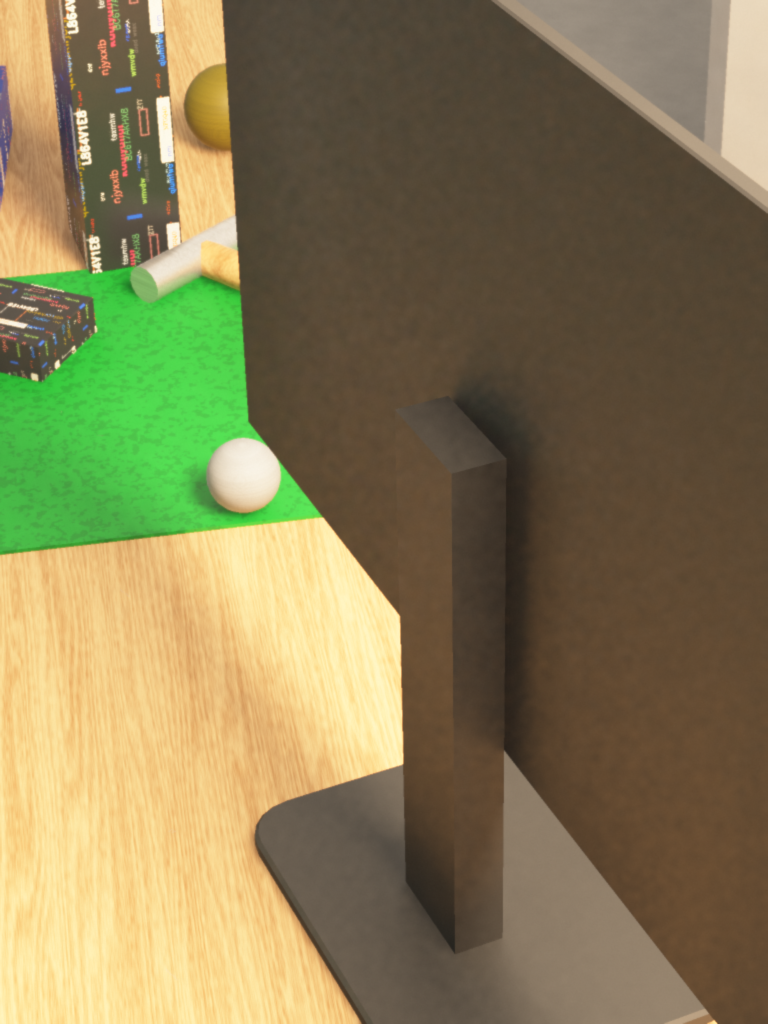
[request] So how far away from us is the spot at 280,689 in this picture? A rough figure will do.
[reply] 1.32 meters
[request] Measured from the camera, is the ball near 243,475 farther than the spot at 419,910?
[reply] yes
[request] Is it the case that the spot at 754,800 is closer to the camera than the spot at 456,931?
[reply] yes
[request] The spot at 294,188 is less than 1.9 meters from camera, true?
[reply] yes
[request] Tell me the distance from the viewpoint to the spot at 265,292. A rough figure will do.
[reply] 1.23 meters
